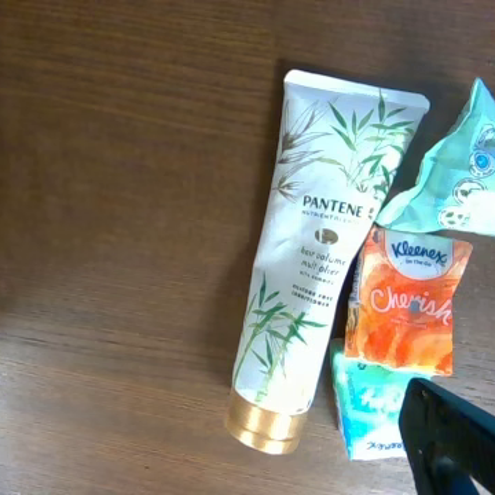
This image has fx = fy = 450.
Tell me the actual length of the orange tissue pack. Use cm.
7.2 centimetres
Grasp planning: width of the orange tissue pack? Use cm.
5.0 centimetres
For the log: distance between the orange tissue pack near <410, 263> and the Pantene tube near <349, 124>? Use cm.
8.1 centimetres
